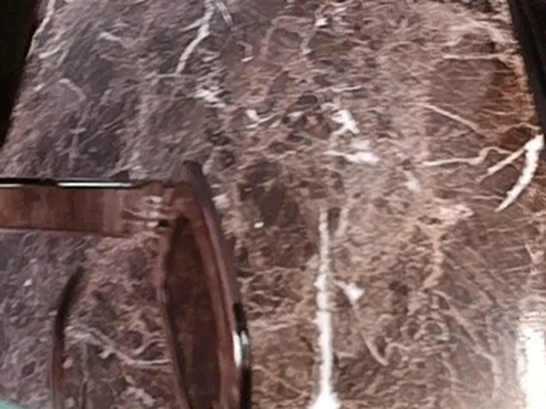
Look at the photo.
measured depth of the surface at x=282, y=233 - 0.259m
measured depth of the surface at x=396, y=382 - 0.208m
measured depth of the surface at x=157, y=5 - 0.402m
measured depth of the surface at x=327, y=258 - 0.247m
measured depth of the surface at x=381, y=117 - 0.289m
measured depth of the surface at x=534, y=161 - 0.254m
